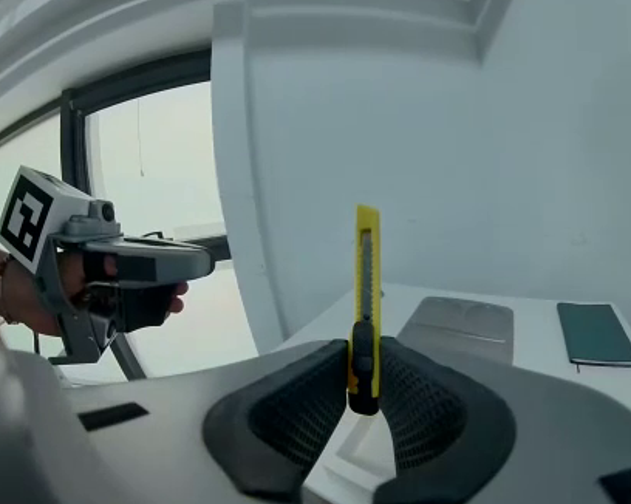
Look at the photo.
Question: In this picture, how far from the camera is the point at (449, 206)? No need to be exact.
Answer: About 78 cm from the camera.

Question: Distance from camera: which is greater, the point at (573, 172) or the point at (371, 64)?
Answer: Looks like the point at (371, 64).

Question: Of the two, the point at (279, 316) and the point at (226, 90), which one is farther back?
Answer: The point at (279, 316) is the more distant one.

